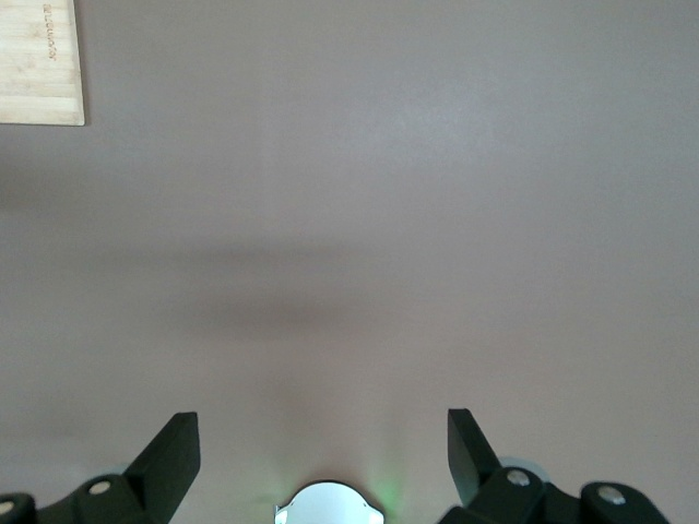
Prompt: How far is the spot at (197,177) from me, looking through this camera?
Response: Approximately 0.624 m.

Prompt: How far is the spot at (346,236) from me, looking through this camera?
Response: Approximately 0.634 m.

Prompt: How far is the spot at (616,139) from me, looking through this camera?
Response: Approximately 0.592 m.

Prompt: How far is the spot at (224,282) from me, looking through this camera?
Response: Approximately 0.654 m.

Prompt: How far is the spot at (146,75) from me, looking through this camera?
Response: Approximately 0.598 m.

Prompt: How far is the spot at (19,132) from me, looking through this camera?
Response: Approximately 0.620 m.

